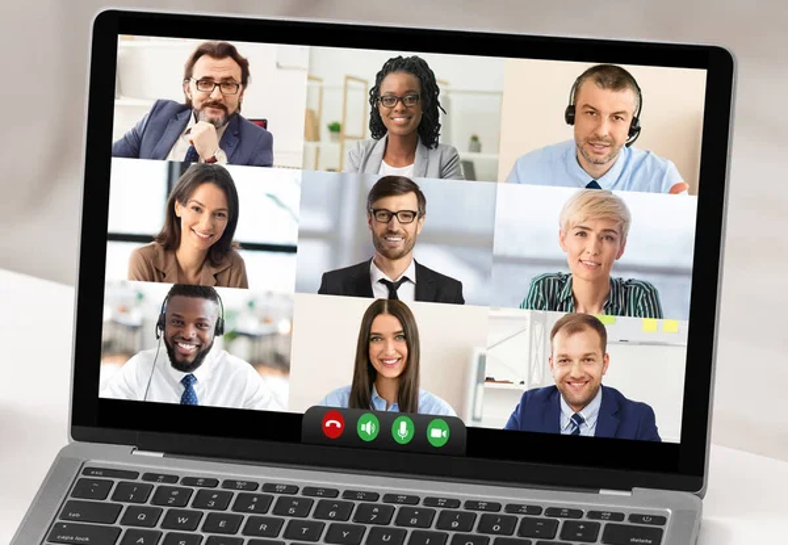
the keyboard key at column 91, row 511 maximum length (cm):
2.7
the keyboard key at column 91, row 511 → the laptop screen at column 401, row 243 length (cm):
18.9
the laptop screen at column 401, row 243 camera depth (cm):
80.2
